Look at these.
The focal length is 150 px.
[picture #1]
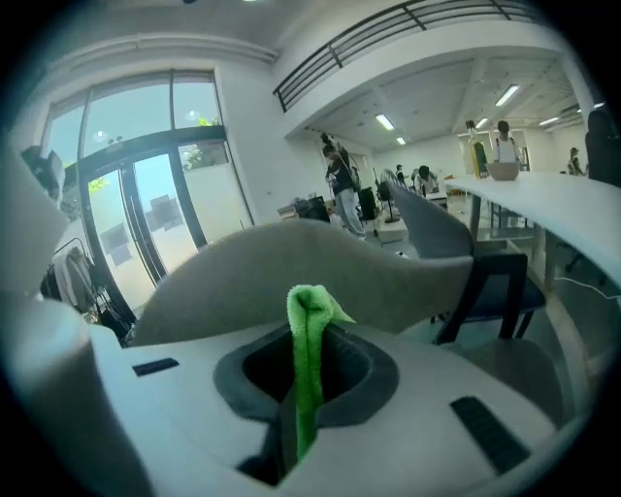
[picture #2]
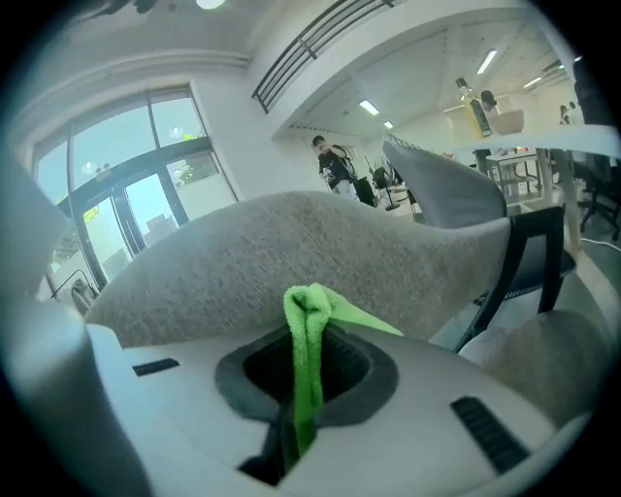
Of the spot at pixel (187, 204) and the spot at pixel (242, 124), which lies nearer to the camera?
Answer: the spot at pixel (187, 204)
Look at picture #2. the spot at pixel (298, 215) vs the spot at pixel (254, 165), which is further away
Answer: the spot at pixel (254, 165)
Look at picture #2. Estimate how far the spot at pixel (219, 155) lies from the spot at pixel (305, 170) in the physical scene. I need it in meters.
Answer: 1.81 m
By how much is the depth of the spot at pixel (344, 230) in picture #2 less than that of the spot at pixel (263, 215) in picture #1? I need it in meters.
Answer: 2.31 m
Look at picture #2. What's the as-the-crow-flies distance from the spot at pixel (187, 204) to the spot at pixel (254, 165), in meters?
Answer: 1.31 m
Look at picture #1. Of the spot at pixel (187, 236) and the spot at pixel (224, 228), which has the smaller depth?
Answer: the spot at pixel (187, 236)
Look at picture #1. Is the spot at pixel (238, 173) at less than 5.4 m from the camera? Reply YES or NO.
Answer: YES
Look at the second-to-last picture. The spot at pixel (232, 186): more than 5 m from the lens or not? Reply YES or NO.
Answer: NO
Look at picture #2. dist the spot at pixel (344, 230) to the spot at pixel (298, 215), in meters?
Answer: 0.04 m
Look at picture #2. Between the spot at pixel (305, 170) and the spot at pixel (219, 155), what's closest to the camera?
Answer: the spot at pixel (219, 155)
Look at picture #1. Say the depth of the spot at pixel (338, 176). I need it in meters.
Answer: 1.98 m
